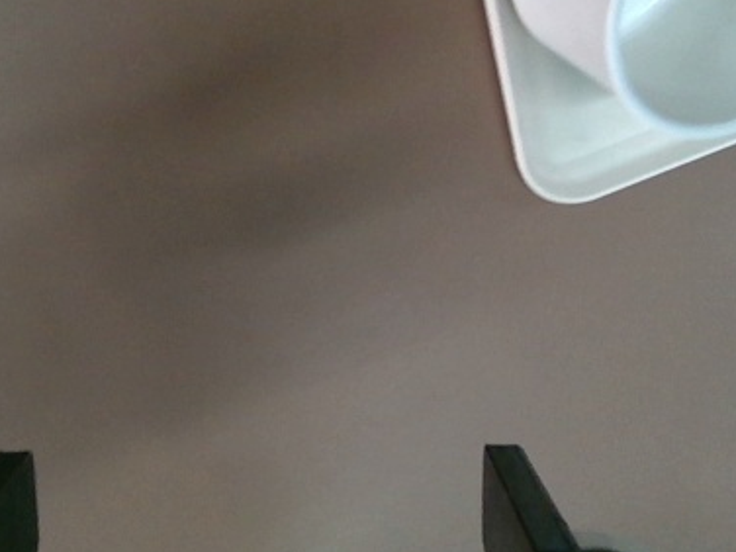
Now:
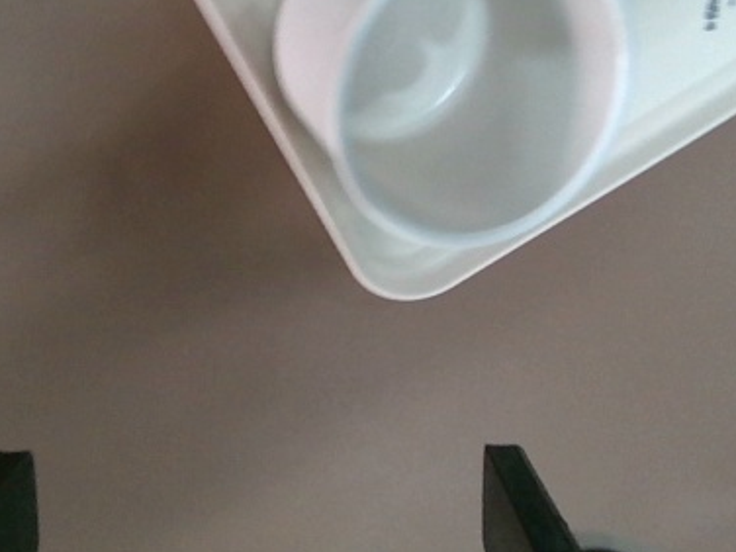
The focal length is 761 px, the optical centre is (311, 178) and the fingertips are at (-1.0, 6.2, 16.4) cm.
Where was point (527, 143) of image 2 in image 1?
[732, 60]
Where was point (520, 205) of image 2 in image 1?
[730, 110]
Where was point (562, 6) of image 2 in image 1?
out of view
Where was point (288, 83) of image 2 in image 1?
out of view
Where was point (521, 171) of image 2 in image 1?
[725, 83]
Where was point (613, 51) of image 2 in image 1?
out of view
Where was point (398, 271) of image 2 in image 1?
[557, 175]
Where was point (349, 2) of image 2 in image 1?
out of view
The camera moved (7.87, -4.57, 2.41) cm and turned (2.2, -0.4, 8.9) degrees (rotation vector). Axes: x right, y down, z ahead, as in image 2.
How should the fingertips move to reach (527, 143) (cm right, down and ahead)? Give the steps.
Match in image 1: (732, 60)
Lens distortion: small
With the camera's turn undone = (732, 60) rotated by (-2.2, 0.4, -8.9) degrees = (715, 25)
Shift in x = 715 - 527 = 188 px
Pixels from centre = 715 - 311 = 404 px
Depth = (focal length · move right - pixels from centre · move ahead) / shift = (761 · 7.87 - 404 · 2.41) / 188 = (5989.07 - 973.64) / 188 = 5015.43 / 188 = 26.7 cm
Right of the camera = (x - centre x) · depth / focal length = (527 - 311) · 26.7 / 761 = 7.6 cm
Down from the camera = (y - centre y) · depth / focal length = (143 - 178) · 26.7 / 761 = -1.2 cm
Offset = (right, down, depth) - fingertips = (7.6, -1.2, 26.7) - (-1.0, 6.2, 16.4) = (8.6, -7.4, 10.3) cm
Between the fingers? no
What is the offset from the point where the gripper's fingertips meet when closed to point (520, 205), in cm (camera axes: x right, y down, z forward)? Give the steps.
Match in image 1: (730, 110)
Lens distortion: small
With the camera's turn undone = (730, 110) rotated by (-2.2, 0.4, -8.9) degrees = (722, 75)
Shift in x = 722 - 520 = 202 px
Pixels from centre = 722 - 311 = 411 px
Depth = (focal length · move right - pixels from centre · move ahead) / shift = (761 · 7.87 - 411 · 2.41) / 202 = (5989.07 - 990.51) / 202 = 4998.56 / 202 = 24.7 cm
Right of the camera = (x - centre x) · depth / focal length = (520 - 311) · 24.7 / 761 = 6.8 cm
Down from the camera = (y - centre y) · depth / focal length = (205 - 178) · 24.7 / 761 = 0.9 cm
Offset = (right, down, depth) - fingertips = (6.8, 0.9, 24.7) - (-1.0, 6.2, 16.4) = (7.8, -5.3, 8.3) cm
Between the fingers? no
